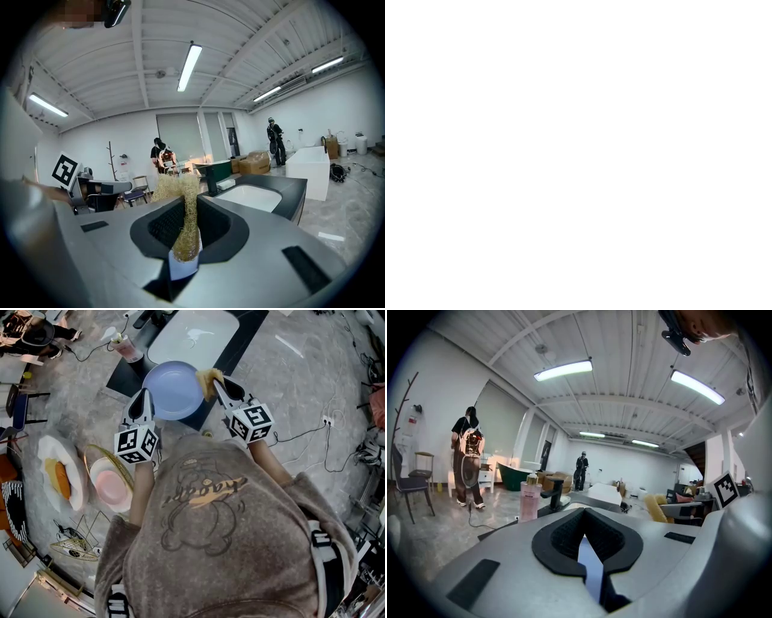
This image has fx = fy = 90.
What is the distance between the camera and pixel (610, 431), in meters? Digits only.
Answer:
3.58
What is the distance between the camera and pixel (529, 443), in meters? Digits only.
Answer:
2.95
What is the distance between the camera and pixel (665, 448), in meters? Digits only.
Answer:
3.74
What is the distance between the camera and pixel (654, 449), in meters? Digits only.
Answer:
3.91
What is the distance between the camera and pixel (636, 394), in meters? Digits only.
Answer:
1.63
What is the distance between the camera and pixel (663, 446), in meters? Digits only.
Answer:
3.40
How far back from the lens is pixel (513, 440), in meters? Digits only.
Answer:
2.36
